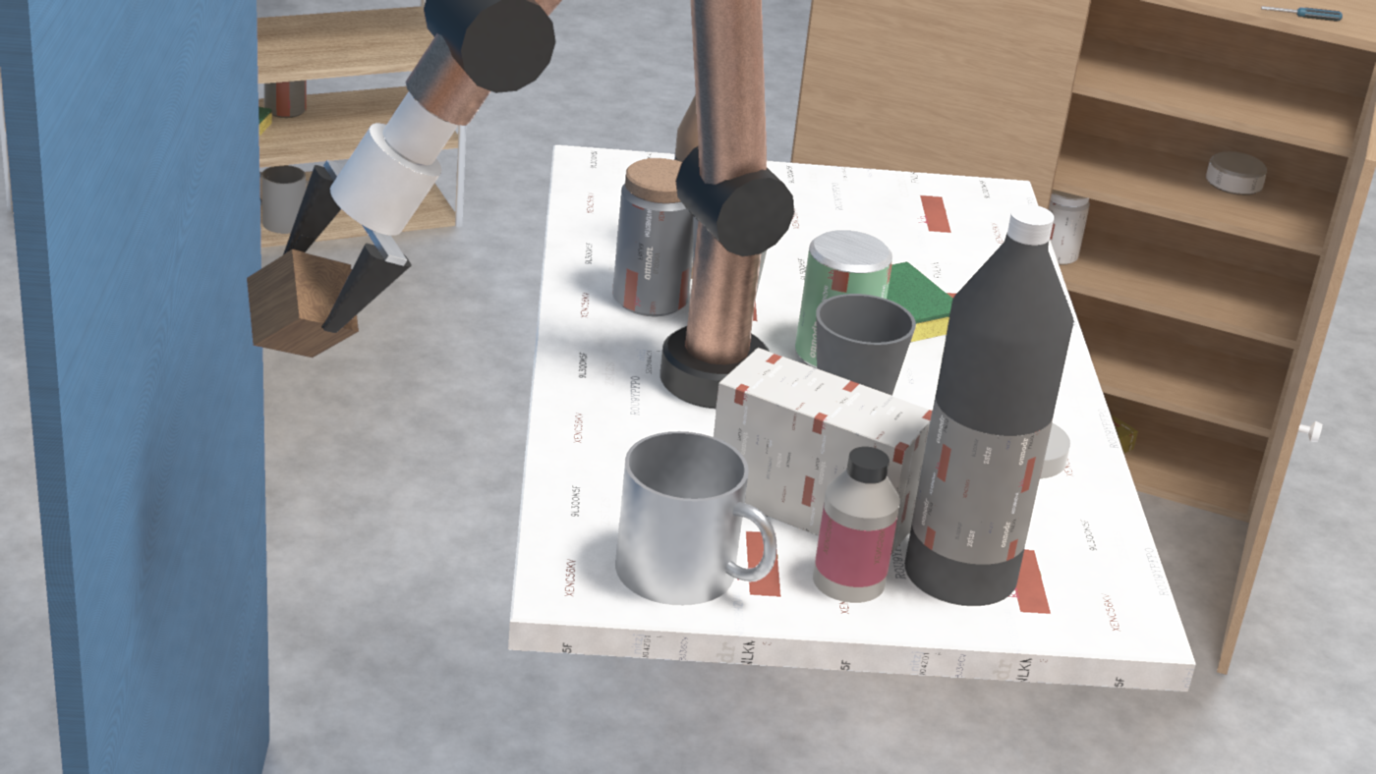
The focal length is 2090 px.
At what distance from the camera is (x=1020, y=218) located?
1.450 m

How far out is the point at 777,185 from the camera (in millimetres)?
1693

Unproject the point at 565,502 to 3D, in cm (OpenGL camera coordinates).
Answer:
(-9.7, -9.1, -165.1)

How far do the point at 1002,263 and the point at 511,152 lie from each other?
275.1 centimetres

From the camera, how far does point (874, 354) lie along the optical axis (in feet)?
5.656

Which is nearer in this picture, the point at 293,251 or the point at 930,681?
the point at 293,251

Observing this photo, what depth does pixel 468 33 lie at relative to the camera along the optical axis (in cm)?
145.8

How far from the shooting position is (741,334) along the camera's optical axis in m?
1.774

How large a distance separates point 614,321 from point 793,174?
38.0cm

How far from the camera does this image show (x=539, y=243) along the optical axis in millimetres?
3823

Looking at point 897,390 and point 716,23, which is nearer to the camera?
point 716,23

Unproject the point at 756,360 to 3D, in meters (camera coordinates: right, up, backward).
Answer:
(0.054, 0.021, -1.657)

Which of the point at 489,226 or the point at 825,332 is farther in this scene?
the point at 489,226

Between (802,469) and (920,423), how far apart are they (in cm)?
9.8

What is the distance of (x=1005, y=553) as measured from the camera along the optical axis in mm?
1565

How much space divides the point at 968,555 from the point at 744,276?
327 millimetres

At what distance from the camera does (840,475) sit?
61.09 inches

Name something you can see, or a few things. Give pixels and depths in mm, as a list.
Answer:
- jar (653, 241): 1864 mm
- bottle (857, 529): 1539 mm
